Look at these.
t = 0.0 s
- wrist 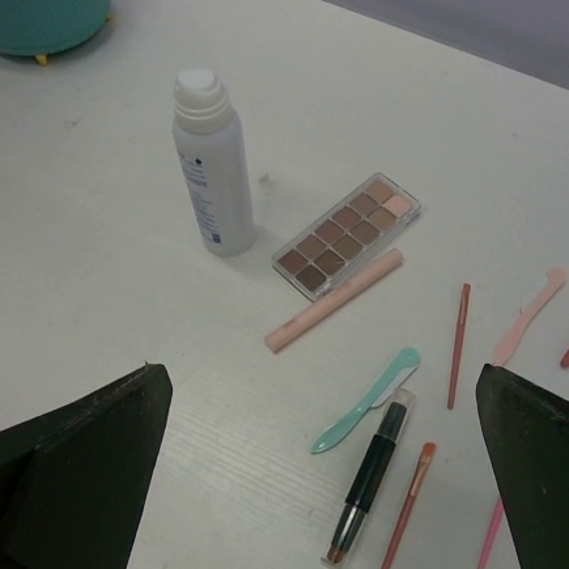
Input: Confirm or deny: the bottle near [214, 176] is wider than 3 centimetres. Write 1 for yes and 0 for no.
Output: 1
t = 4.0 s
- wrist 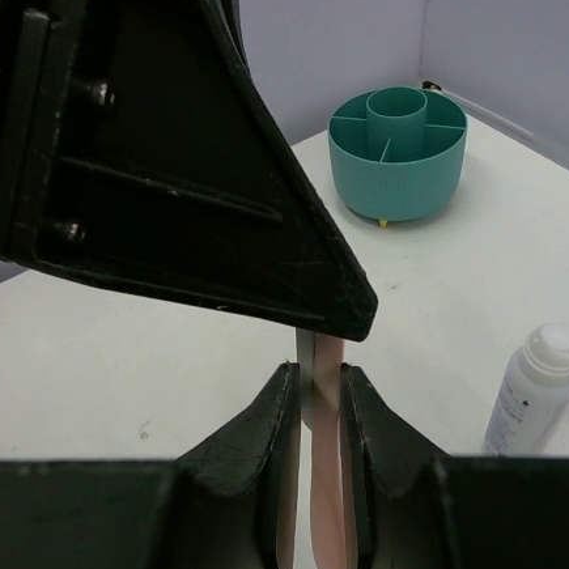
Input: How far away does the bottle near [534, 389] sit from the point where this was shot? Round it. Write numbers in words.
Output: Thirty centimetres.
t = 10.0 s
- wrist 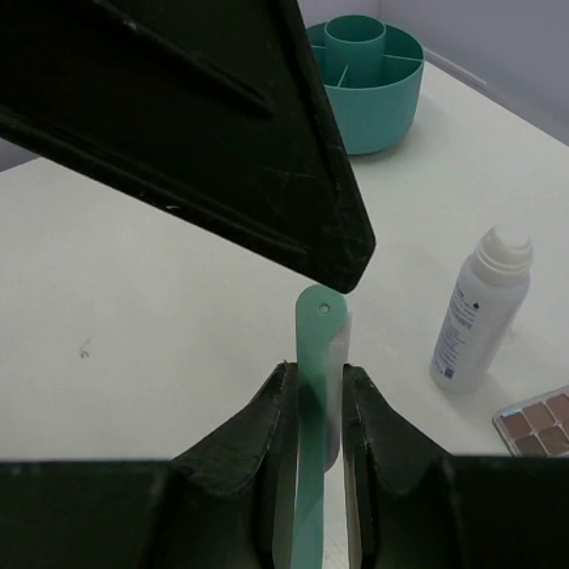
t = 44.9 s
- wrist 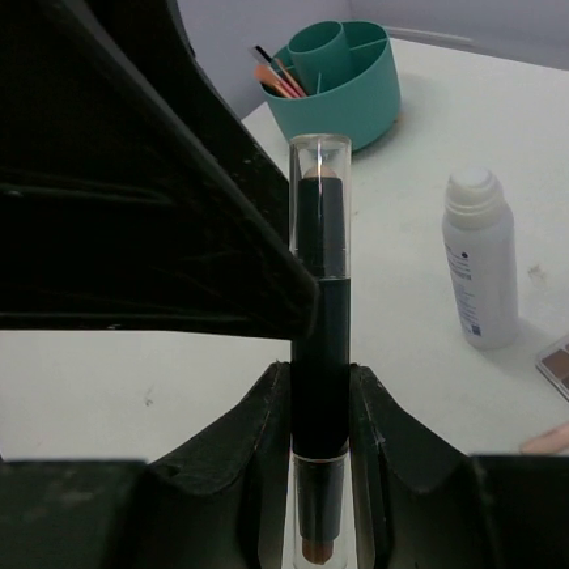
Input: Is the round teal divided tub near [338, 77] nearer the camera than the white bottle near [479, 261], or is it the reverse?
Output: The white bottle.
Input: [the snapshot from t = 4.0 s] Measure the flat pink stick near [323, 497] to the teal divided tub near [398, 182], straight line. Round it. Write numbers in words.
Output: Forty-two centimetres.
